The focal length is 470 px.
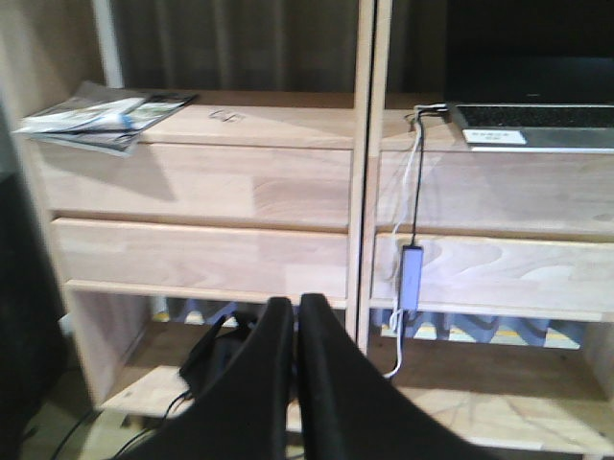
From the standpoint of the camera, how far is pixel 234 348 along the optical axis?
1.056 meters

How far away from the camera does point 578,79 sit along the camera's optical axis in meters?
0.840

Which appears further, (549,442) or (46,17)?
(549,442)

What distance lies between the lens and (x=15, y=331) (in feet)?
3.731

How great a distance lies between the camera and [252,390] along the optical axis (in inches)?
2.97

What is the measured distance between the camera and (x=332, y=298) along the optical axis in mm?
890

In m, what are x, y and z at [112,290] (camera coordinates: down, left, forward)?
(0.160, 0.370, 0.956)

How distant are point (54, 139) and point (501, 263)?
77.2 centimetres

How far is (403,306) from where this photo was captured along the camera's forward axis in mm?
846

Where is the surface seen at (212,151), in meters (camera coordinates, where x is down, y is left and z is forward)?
(-0.098, 0.140, 0.785)

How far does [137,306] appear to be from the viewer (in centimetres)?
127.9

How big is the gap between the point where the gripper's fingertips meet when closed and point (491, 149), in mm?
624

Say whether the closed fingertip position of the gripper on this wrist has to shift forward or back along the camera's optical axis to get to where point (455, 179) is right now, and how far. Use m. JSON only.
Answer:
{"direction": "forward", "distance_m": 0.629}

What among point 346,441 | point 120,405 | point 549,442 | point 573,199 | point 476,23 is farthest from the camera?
point 120,405

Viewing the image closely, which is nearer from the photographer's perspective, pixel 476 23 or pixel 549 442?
pixel 476 23

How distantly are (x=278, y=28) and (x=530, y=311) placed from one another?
764 mm

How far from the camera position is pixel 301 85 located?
3.613 feet

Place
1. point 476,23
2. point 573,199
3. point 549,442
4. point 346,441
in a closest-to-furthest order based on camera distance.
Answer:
point 346,441, point 573,199, point 476,23, point 549,442

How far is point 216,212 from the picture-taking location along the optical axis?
838 mm

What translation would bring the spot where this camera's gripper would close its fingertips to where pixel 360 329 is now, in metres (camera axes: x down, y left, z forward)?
(0.197, -0.121, 0.790)

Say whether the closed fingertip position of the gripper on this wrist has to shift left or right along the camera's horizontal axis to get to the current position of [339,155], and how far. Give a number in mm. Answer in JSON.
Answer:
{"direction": "right", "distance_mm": 67}

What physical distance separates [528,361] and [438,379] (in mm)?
243

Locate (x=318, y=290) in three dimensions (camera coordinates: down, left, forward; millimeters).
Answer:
(150, -41, 886)

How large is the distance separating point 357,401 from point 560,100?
3.028 feet

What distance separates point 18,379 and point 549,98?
4.260 ft

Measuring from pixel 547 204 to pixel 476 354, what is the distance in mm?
628

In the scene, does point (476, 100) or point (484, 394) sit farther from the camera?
point (484, 394)
